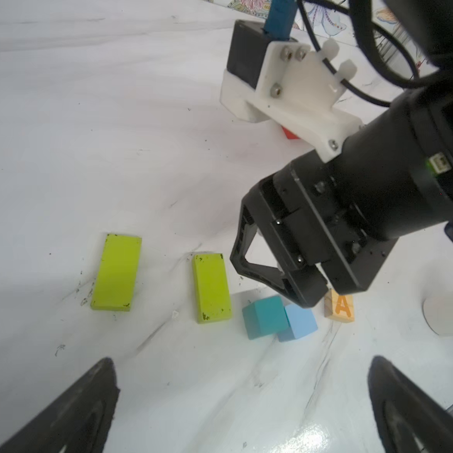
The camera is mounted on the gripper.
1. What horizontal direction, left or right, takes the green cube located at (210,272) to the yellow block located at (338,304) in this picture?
Right
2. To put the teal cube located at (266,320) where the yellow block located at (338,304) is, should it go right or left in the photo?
Right
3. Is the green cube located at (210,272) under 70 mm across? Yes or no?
Yes
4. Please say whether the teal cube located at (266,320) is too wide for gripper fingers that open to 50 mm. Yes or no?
No
